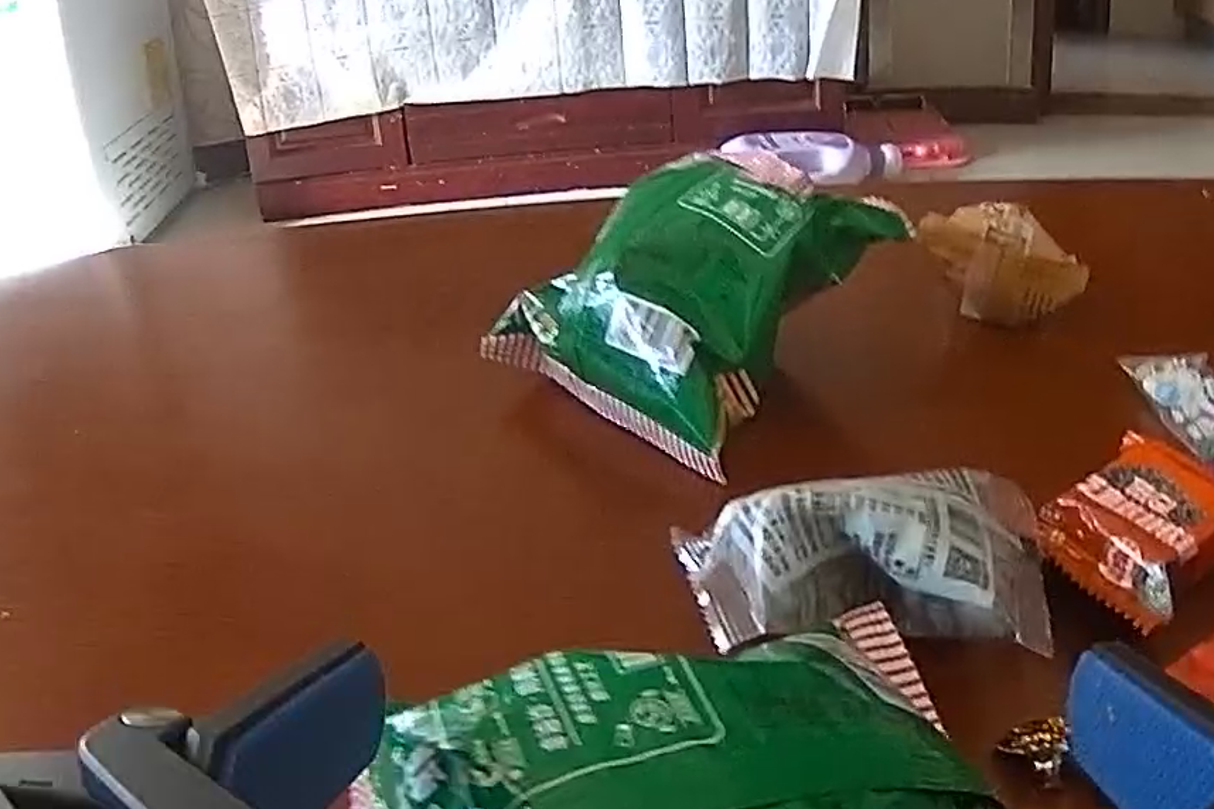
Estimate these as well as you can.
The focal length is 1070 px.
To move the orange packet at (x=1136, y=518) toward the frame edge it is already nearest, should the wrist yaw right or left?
Left.
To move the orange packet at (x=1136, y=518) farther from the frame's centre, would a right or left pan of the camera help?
Left.
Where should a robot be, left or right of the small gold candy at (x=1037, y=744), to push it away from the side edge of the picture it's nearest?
Right.
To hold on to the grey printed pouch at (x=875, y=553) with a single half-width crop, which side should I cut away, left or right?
Left.
